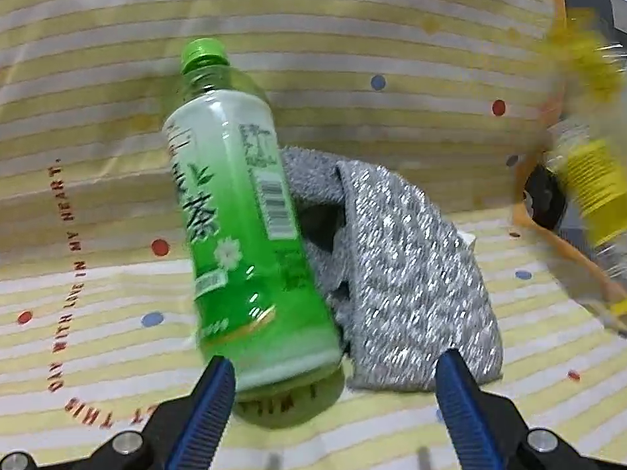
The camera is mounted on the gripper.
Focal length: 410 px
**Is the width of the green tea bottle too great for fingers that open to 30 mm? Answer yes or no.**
yes

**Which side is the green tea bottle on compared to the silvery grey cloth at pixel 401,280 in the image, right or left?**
left

